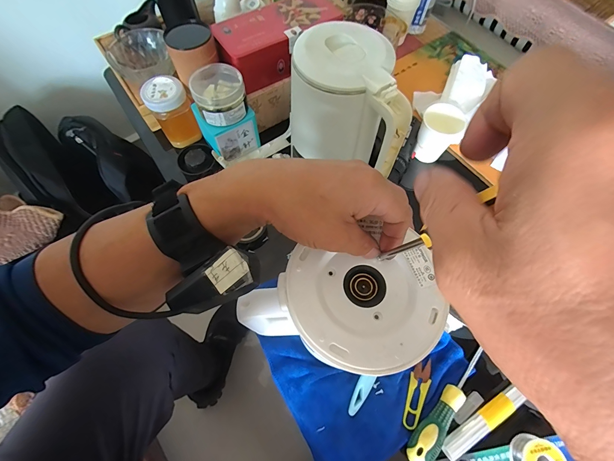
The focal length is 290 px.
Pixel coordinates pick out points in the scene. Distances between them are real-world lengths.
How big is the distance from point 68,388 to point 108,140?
48.6 cm

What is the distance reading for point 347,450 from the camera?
0.374 m

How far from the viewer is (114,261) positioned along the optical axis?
209 mm

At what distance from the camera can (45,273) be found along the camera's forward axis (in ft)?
0.693

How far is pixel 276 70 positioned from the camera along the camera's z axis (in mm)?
512

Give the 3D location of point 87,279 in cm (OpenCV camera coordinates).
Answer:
(-15.8, 3.5, 20.9)

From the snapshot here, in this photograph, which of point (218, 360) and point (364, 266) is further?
point (218, 360)

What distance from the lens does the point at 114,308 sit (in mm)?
222

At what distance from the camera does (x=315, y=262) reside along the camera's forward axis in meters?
0.258

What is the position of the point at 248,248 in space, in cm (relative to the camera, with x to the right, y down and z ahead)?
(-9.6, 3.0, 47.7)

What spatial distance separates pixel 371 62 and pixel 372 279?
0.852 feet

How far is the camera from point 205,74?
47.1cm

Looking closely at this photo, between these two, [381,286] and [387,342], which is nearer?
[387,342]

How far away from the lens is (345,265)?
0.266m

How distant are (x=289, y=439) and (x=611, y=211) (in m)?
0.921

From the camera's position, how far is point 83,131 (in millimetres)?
584

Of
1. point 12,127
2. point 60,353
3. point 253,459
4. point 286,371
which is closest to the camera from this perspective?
point 60,353

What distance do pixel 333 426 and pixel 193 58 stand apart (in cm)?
57.9

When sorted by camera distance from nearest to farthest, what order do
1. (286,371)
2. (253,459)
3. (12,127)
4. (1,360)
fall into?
(1,360) < (286,371) < (12,127) < (253,459)

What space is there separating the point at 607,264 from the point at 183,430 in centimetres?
95.7

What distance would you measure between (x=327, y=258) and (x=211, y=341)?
23.39 inches

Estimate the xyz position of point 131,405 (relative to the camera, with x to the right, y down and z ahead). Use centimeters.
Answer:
(-20.3, 20.2, 33.5)

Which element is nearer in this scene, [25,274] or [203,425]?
[25,274]
